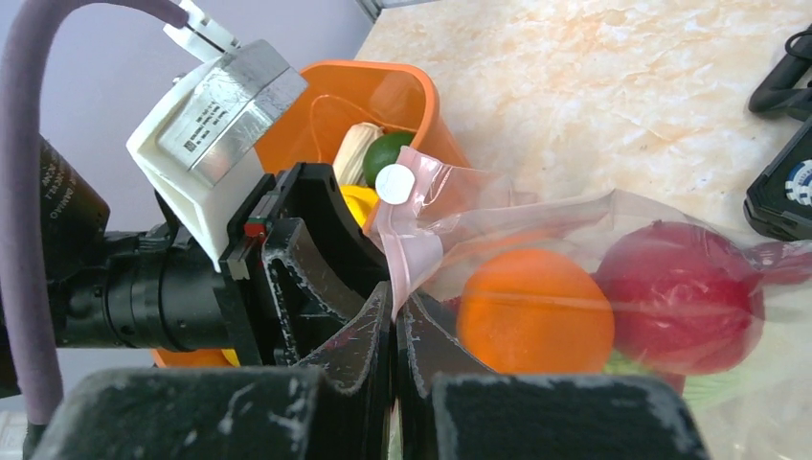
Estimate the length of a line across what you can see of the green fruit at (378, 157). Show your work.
Real span ≈ 7.2 cm
Edge pixels: (364, 174), (403, 131)
Apparent span = √((403 − 364)² + (174 − 131)²) = 58 px
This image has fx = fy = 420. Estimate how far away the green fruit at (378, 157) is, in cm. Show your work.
Distance from the camera = focal length × real span / apparent span = 420 × 7.2 / 58 = 52.1 cm
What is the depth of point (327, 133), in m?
0.58
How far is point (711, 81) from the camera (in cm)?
41.4
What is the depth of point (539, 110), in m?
0.51
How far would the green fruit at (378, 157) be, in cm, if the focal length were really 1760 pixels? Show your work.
Distance from the camera = focal length × real span / apparent span = 1760 × 7.2 / 58 = 218.5 cm
